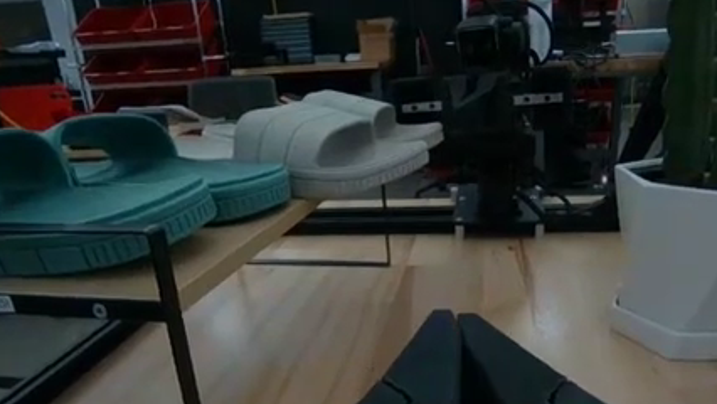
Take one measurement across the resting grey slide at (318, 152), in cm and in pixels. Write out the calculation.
Real size: about 15.3 cm
Opposite edges: (236, 136), (411, 171)
Size in pixels = sqrt((411 - 236)^2 + (171 - 136)^2) = 178 px
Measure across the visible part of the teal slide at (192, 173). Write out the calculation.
Real size: about 17.1 cm
Opposite edges: (48, 130), (286, 201)
Size in pixels = sqrt((286 - 48)^2 + (201 - 130)^2) = 248 px
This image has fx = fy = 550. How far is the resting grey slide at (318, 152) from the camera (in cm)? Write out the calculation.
Distance = focal length * real size / size in pixels = 550 * 15.3 / 178 = 47.3 cm
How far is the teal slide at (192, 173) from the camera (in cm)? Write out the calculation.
Distance = focal length * real size / size in pixels = 550 * 17.1 / 248 = 37.9 cm
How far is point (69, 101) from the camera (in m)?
2.838
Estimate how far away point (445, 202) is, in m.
0.857
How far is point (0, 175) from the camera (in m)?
0.365
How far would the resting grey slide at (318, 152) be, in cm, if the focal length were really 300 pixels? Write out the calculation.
Distance = focal length * real size / size in pixels = 300 * 15.3 / 178 = 25.8 cm
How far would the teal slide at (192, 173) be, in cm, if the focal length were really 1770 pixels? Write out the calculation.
Distance = focal length * real size / size in pixels = 1770 * 17.1 / 248 = 122.0 cm
